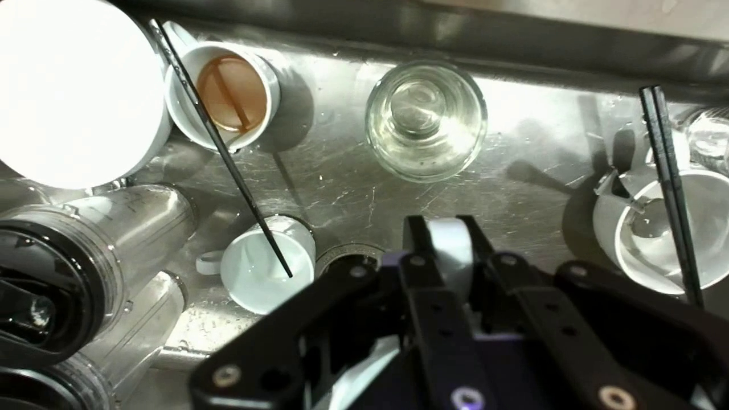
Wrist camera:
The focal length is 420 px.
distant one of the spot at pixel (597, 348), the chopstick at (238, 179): chopstick at (238, 179)
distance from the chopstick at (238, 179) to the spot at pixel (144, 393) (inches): 12.4
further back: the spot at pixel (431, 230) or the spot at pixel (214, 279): spot at pixel (214, 279)
